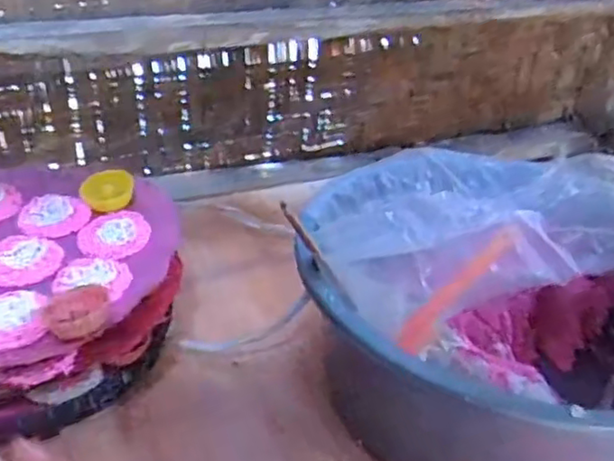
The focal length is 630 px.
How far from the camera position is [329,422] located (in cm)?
63.9

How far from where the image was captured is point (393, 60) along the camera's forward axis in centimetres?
120.6

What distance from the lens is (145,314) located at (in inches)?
24.41

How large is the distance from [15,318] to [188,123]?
595 mm

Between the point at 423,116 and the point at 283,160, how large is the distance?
13.06 inches

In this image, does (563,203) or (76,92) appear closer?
(563,203)

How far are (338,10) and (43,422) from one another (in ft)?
2.727

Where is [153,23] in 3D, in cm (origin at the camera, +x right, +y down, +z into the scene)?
(-23.8, -32.0, 96.0)

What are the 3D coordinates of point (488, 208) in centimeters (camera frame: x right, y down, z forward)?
(19.9, -2.4, 70.6)

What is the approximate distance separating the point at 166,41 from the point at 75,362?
52.1cm

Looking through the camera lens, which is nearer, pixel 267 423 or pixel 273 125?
pixel 267 423

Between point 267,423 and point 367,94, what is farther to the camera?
point 367,94

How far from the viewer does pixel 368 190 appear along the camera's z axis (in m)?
0.718

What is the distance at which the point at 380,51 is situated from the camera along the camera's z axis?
1.178 m

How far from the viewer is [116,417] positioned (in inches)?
23.91

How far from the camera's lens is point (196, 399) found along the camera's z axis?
0.636m

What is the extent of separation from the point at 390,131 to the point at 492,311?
679 millimetres

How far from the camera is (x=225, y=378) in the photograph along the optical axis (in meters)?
0.666

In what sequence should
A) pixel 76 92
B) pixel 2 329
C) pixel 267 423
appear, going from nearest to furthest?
1. pixel 2 329
2. pixel 267 423
3. pixel 76 92

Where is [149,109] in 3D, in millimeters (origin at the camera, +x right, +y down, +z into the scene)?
(-269, -206, 1063)

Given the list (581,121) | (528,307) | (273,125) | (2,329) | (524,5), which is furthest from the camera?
(581,121)

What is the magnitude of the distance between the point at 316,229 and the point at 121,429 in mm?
273

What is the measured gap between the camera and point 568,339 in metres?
0.738
